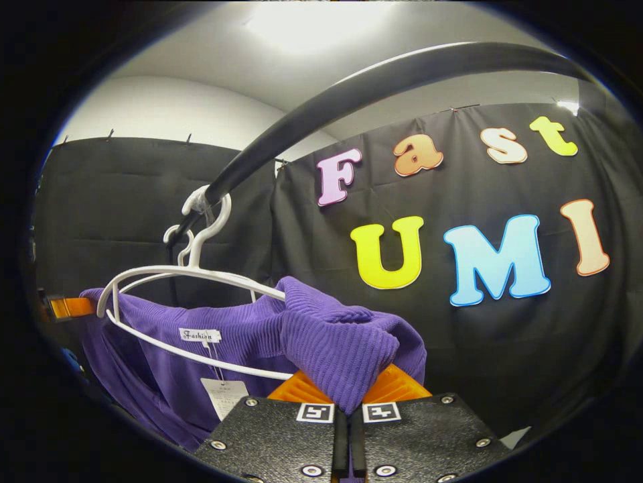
What depth would a depth sensor at the camera report for pixel <418, 235>, in mm? Say it as you would aloud.
=> Seven hundred seventy-nine millimetres.
What depth would a depth sensor at the camera report for pixel <179, 212>, in mm? Say it as you would aloud.
=> One thousand seventy-nine millimetres.
What depth would a depth sensor at the camera report for pixel <491, 162>, in mm? Say it as you would aloud.
=> Five hundred ninety-five millimetres.
